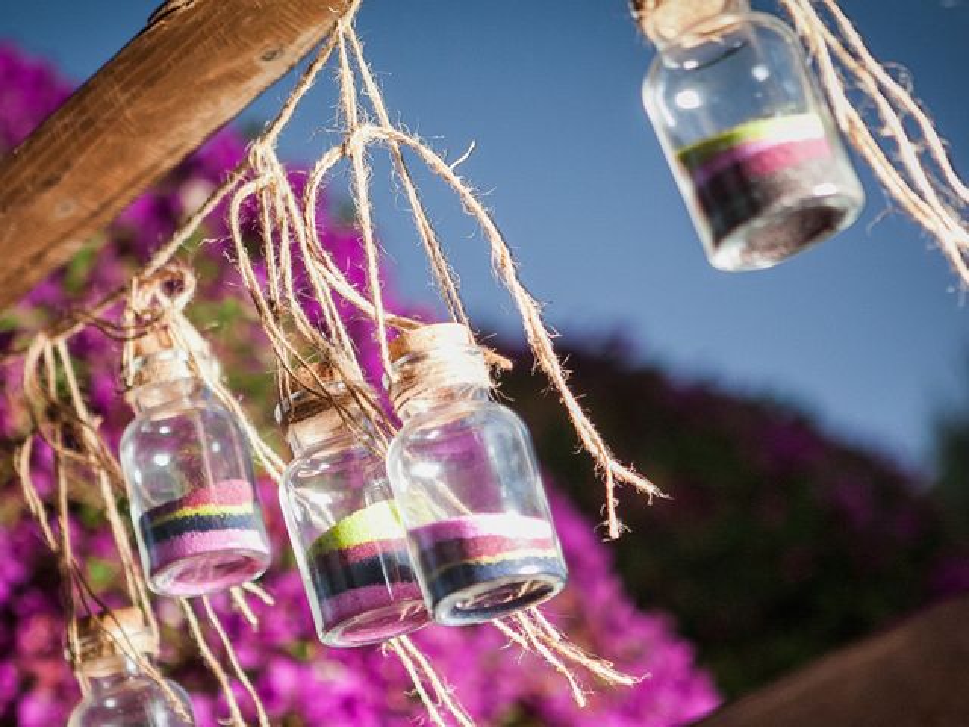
What would a ruler say the cork stopper at (435,362) is, lengthwise? Measure in mm.
Around 22 millimeters
Is the breadth of the glass bottle at (467,485) smaller than 18 millimeters? Return a boolean.
False
In the real world, how long is the glass bottle at (467,485)? Measure in mm.
Around 69 millimeters
How long is it, the bottle neck at (442,399)? Measure in mm.
Around 22 millimeters
